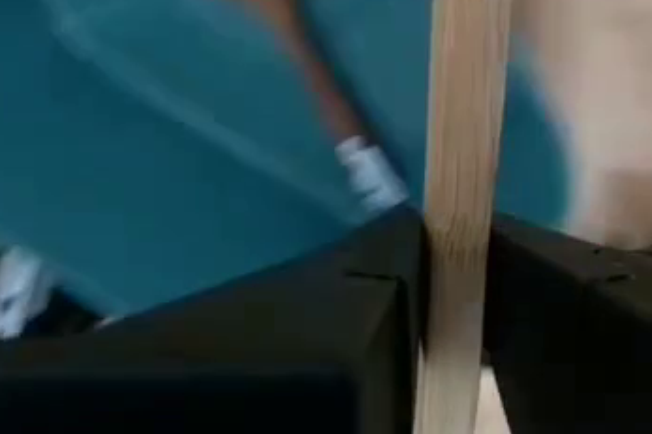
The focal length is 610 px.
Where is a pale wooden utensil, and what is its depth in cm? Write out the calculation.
Position in the image: (468, 57)
Edge pixels: (428, 127), (501, 131)
Size in the image = sqrt((501 - 428)^2 + (131 - 127)^2) = 73 px
Real size ≈ 1.1 cm
Distance from the camera = focal length * real size / size in the image = 610 * 1.1 / 73 = 9.2 cm
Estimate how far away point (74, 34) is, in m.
0.338
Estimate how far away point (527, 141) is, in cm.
19.5
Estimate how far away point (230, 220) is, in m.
0.315
